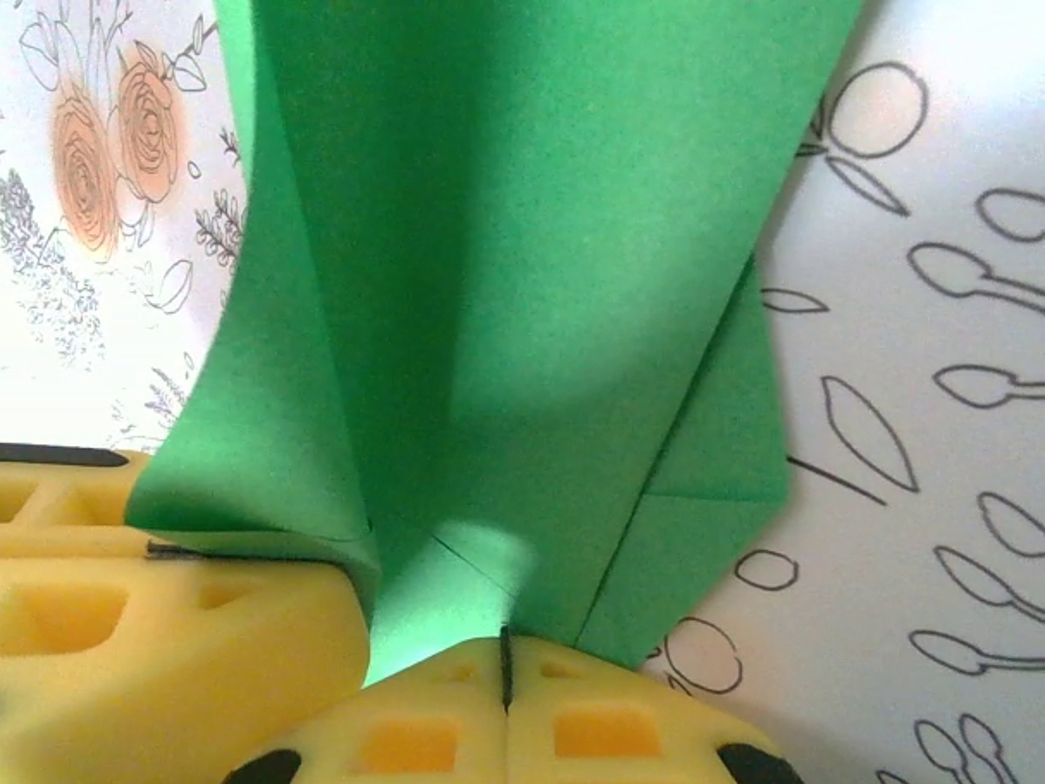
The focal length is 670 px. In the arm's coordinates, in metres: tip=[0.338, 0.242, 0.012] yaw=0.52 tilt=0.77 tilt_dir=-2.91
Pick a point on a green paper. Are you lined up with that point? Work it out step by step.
Green paper: at (531, 185)
Spot straight below the gripper: (516, 663)
Gap right in the picture ~ 0.009 m
Gap up in the picture ~ 0.063 m
Picture right, in the arm's axes = (cos(yaw), sin(yaw)) = (cos(0.52), sin(0.52)) = (0.868, 0.497)
Picture up, in the arm's axes = (-sin(yaw), cos(yaw)) = (-0.497, 0.868)
Move = gap right * picture right + gap up * picture up = 0.009 * (0.868, 0.497) + 0.063 * (-0.497, 0.868) = (-0.023, 0.059) m
Target = tip + move = (0.338, 0.242) + (-0.023, 0.059) = (0.315, 0.301) m
Length of the move = sqrt((-0.023)**2 + 0.059**2) = 0.063 m
Lined up (within 0.02 m)? 0.063 >= 0.02, so no
